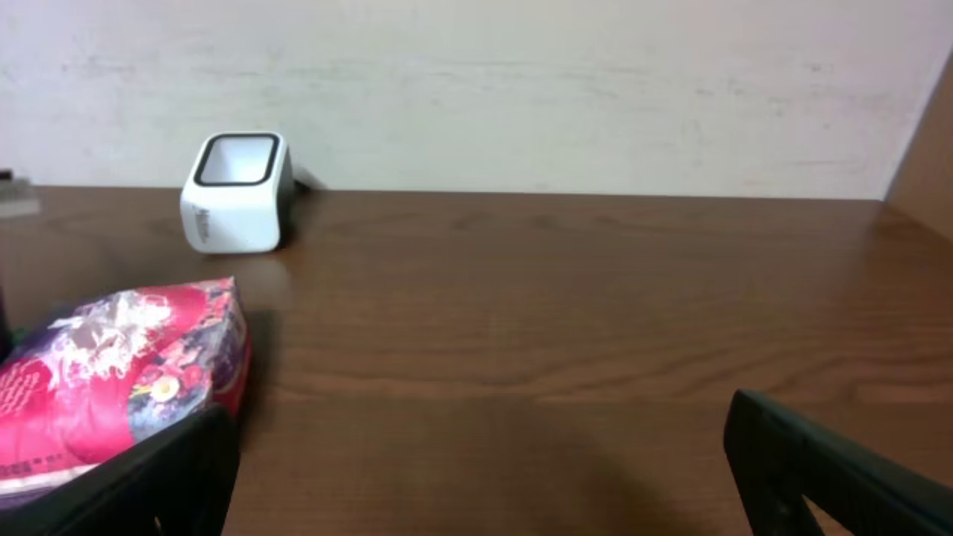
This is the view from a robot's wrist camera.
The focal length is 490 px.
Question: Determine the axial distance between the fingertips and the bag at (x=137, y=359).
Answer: approximately 0.136 meters

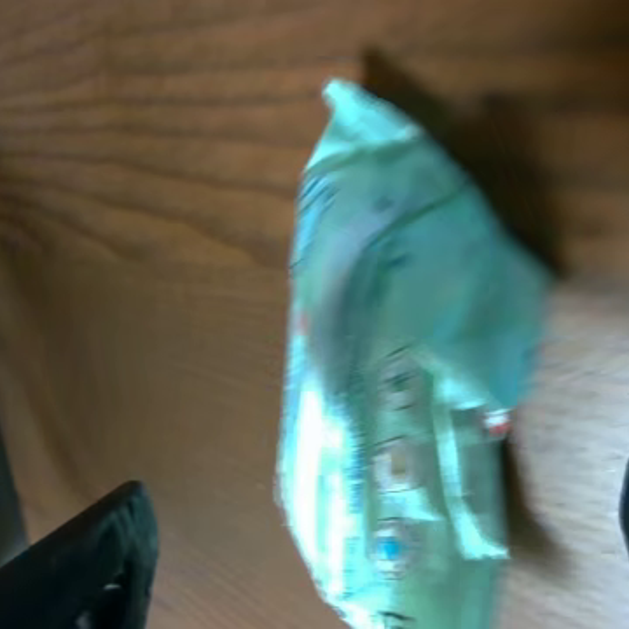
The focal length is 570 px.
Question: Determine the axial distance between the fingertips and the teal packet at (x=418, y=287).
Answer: approximately 0.024 meters

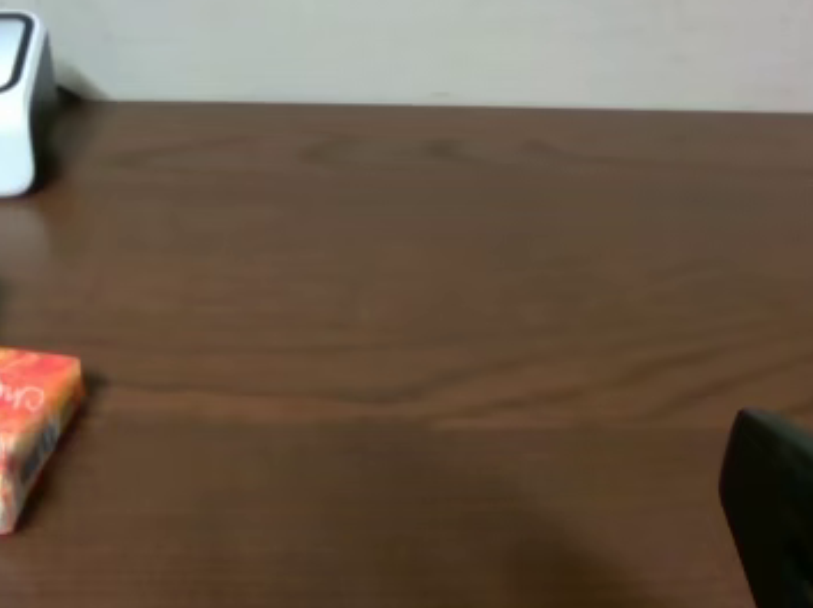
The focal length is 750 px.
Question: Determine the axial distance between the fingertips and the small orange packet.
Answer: approximately 0.151 meters

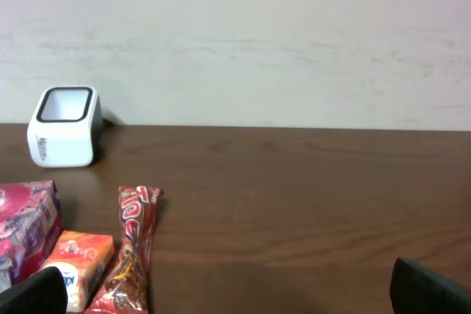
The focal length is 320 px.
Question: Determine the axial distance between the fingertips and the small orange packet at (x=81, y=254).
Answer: approximately 0.151 meters

